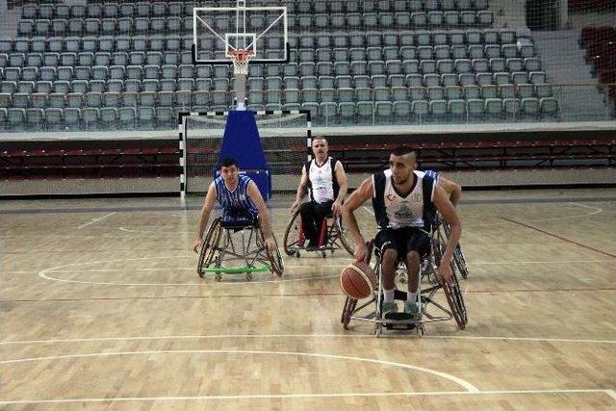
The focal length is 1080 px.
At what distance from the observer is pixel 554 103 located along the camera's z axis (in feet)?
77.2

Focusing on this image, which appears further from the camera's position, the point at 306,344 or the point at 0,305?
the point at 0,305

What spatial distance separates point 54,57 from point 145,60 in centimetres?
210

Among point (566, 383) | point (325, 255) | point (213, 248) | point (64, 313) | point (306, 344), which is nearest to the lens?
point (566, 383)

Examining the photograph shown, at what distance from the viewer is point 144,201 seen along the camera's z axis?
77.6 ft

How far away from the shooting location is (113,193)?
25.1m

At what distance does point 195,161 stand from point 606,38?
10538 mm

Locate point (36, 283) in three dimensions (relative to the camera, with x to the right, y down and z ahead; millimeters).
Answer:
(-2829, 811, 11219)

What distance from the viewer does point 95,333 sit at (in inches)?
324

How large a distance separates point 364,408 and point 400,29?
2089 cm

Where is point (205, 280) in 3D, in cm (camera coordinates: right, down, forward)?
(-107, 78, 1124)

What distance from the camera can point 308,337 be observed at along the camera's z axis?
311 inches

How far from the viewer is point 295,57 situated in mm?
24766

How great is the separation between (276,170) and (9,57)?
7278mm

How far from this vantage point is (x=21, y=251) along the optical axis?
14.4m

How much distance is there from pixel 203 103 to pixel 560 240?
1041cm

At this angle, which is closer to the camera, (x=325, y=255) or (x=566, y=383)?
(x=566, y=383)

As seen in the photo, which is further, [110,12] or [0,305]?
[110,12]

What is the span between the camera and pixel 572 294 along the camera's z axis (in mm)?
9844

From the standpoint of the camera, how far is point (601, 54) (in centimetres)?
2548

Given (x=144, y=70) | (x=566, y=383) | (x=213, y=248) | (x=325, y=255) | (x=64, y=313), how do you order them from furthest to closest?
(x=144, y=70) > (x=325, y=255) > (x=213, y=248) > (x=64, y=313) > (x=566, y=383)

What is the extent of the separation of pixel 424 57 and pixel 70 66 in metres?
8.12

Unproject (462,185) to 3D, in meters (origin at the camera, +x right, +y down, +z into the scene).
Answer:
(3.62, -0.47, 25.28)
